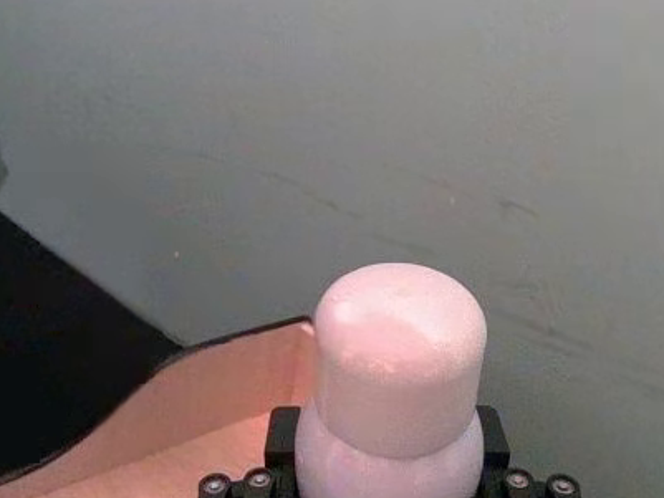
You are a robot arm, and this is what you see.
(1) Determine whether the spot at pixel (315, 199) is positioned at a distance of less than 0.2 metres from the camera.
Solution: no
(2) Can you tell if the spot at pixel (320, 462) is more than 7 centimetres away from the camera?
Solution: yes
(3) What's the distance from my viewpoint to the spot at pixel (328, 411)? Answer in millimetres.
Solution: Looks like 131 millimetres.
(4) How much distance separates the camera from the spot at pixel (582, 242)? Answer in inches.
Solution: That's 12.8 inches.
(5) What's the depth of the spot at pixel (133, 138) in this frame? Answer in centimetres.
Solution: 56.8 centimetres or so.
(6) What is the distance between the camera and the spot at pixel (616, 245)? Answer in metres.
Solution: About 0.314 metres from the camera.
